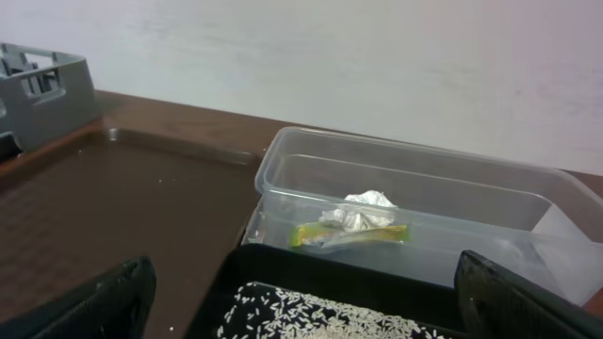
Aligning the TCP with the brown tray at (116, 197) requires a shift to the left.
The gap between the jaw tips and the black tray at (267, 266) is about 18.1 cm.
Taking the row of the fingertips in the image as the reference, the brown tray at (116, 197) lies above it.
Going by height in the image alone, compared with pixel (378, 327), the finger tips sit higher.
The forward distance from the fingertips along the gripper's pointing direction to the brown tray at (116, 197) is 24.5 cm.
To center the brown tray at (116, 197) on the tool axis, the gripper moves 22.1 cm left and 11.2 cm down.
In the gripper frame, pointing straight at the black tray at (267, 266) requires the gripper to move down.
